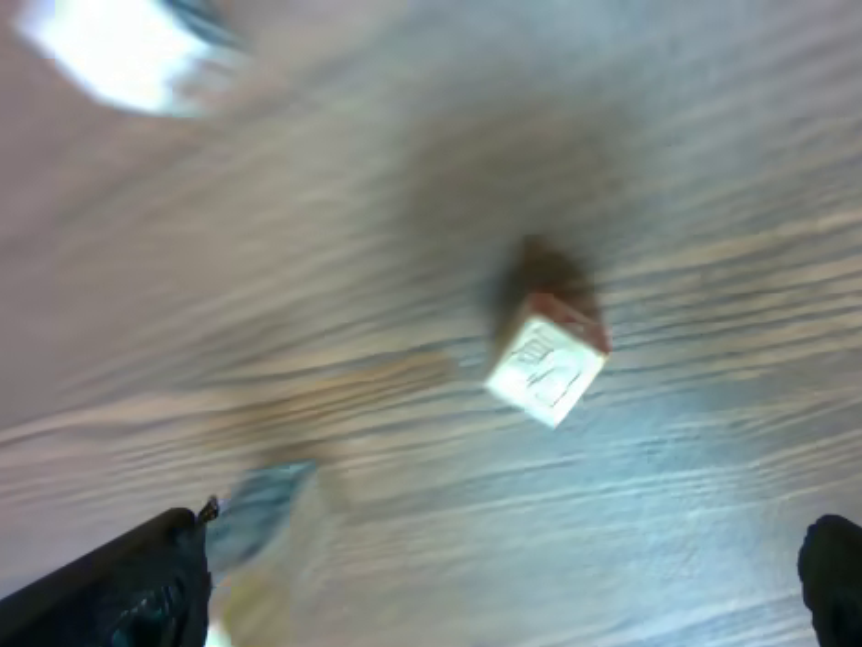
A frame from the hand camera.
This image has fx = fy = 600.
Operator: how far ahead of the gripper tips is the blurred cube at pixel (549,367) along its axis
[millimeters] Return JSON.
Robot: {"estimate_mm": 99}
